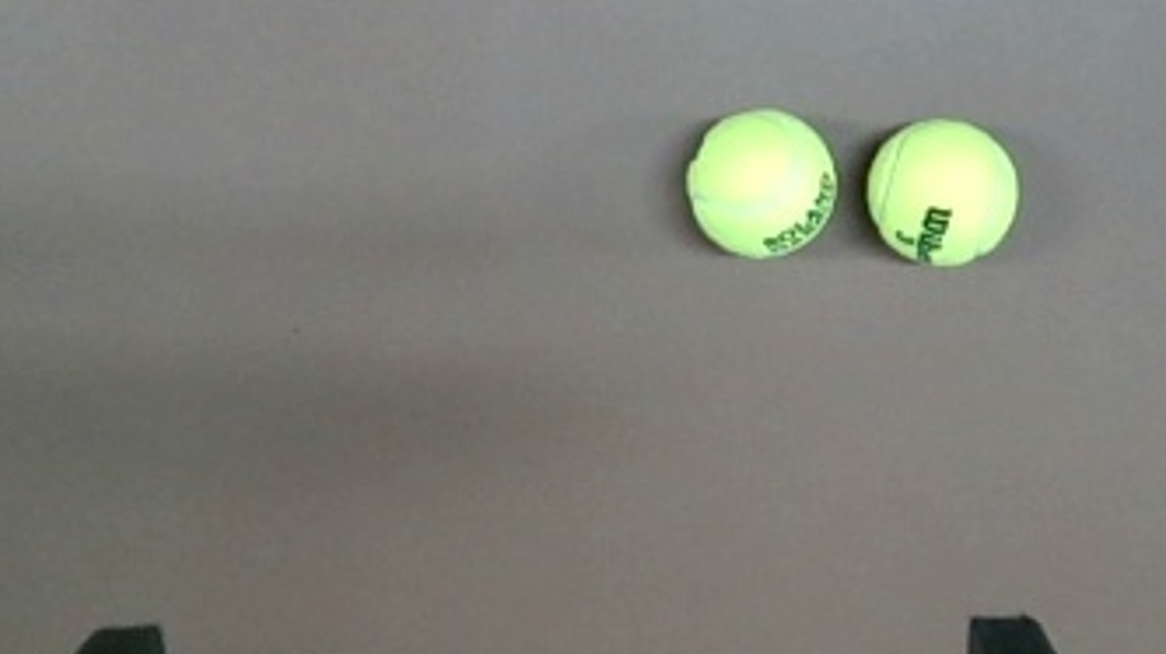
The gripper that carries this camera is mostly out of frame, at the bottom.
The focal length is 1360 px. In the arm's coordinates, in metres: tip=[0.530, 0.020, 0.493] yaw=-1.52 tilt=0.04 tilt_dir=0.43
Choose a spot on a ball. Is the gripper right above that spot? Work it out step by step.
Ball: pixel (765, 173)
Going straight down, the gripper lands at: (641, 191)
Error right in the image: about 0.055 m
Error up in the image: about 0.014 m
Image right, in the arm's axes = (cos(yaw), sin(yaw)) = (cos(-1.52), sin(-1.52)) = (0.051, -0.999)
Image up, in the arm's axes = (-sin(yaw), cos(yaw)) = (0.999, 0.051)
Move = error right * image right + error up * image up = 0.055 * (0.051, -0.999) + 0.014 * (0.999, 0.051) = (0.017, -0.054) m
Goal = tip + move = (0.530, 0.020) + (0.017, -0.054) = (0.547, -0.034) m
Distance to move = sqrt(0.017^2 + (-0.054)^2) = 0.057 m
Lined up (within 0.02 m)? 0.057 >= 0.02, so no
